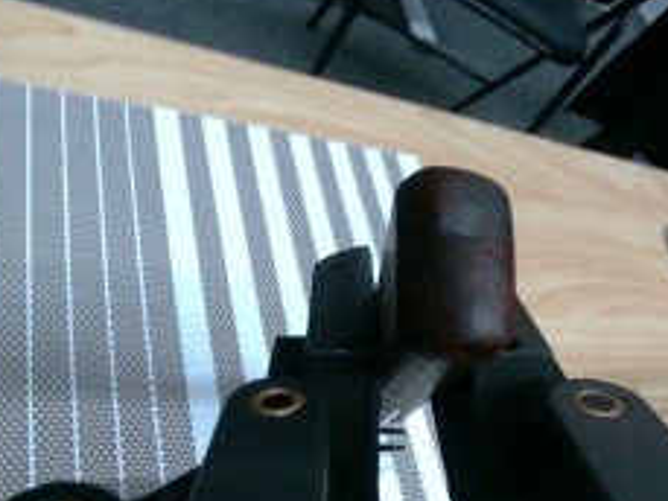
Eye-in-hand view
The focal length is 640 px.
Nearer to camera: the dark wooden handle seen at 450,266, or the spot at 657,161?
the dark wooden handle seen at 450,266
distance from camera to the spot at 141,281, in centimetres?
23.5 centimetres
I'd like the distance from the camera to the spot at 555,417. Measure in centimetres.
7.0 centimetres
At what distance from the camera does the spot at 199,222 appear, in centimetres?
26.3 centimetres
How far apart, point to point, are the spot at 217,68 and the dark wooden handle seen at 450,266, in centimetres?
27.6 centimetres
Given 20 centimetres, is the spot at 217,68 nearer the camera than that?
no
